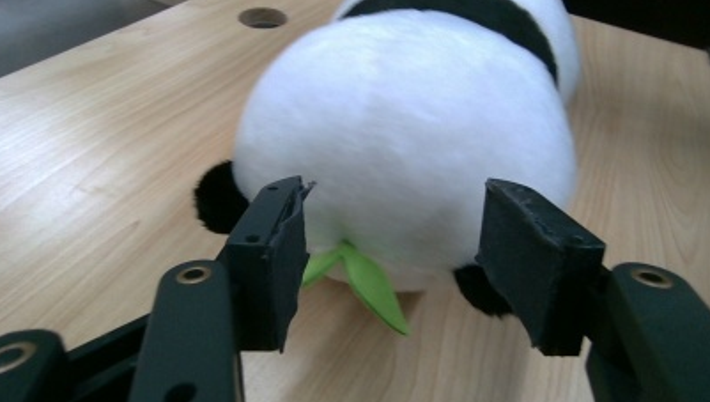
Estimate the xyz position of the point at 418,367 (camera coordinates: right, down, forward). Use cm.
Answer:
(2.9, 7.5, 17.2)

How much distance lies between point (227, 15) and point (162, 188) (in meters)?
0.241

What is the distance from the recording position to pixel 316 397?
0.160 meters

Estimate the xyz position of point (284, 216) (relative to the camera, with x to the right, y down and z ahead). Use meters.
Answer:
(-0.016, 0.004, 0.087)

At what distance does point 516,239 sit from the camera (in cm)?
8.4

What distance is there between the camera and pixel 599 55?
40.7 centimetres

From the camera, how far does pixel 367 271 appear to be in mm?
153

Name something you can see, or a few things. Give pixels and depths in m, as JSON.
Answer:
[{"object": "green felt leaf", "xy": [365, 286], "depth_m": 0.149}]

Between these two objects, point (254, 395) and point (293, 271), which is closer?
point (293, 271)

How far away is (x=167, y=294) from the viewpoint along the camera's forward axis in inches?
2.62

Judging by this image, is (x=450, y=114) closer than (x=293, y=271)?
No

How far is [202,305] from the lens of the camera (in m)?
0.064

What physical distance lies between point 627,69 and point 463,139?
1.223ft

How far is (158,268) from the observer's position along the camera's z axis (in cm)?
19.3

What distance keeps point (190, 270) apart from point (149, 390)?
28 millimetres

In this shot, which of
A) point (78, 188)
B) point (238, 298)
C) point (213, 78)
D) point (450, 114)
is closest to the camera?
point (238, 298)

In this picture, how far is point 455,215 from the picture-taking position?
0.136 m

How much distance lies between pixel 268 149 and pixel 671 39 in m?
0.562
